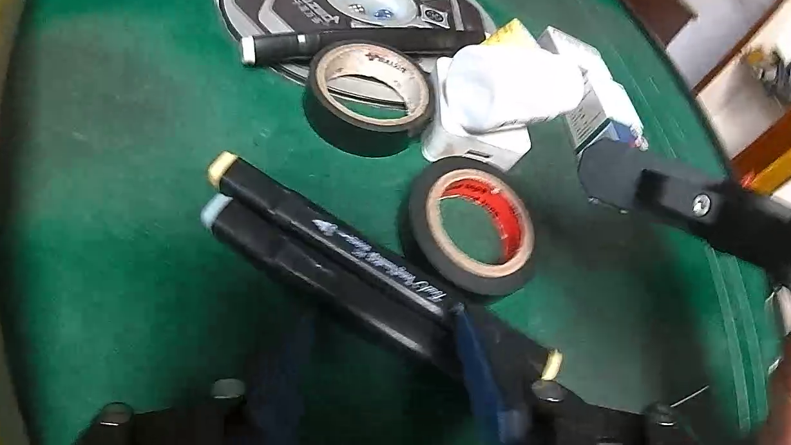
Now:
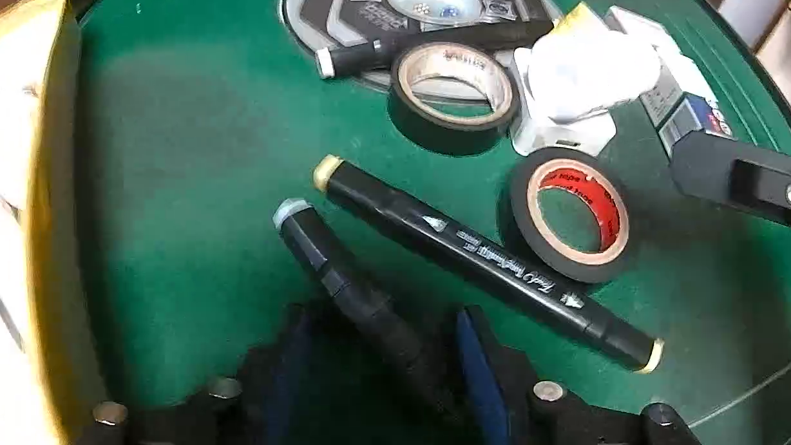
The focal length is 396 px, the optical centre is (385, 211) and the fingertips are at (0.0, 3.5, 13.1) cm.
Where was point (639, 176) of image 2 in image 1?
[550, 194]
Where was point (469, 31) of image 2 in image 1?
[398, 33]
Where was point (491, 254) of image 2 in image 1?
[380, 260]
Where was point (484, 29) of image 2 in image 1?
[414, 33]
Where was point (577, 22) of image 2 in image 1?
[508, 37]
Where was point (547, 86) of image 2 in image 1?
[462, 95]
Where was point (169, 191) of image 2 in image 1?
[81, 163]
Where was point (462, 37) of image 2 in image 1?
[389, 39]
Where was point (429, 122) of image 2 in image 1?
[339, 119]
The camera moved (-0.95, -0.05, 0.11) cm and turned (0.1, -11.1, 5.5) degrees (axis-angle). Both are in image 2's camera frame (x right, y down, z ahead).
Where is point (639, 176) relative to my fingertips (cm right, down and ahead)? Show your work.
Match in image 1: (550, 194)
Lens distortion: too large to triangulate
Depth ≈ 17.4 cm
Right of the camera ≈ 13.1 cm
Down from the camera ≈ -1.8 cm
From the fingertips = (right, down, depth) - fingertips = (13.1, -1.8, 17.4) - (0.0, 3.5, 13.1) = (13.1, -5.3, 4.3) cm
Would closing now pinch that exact spot? no
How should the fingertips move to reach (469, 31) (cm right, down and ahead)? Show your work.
Match in image 1: (398, 33)
Lens distortion: too large to triangulate
Depth ≈ 19.1 cm
Right of the camera ≈ 4.4 cm
Down from the camera ≈ -9.5 cm
From the fingertips = (right, down, depth) - fingertips = (4.4, -9.5, 19.1) - (0.0, 3.5, 13.1) = (4.4, -13.0, 6.0) cm
Would closing now pinch that exact spot? no
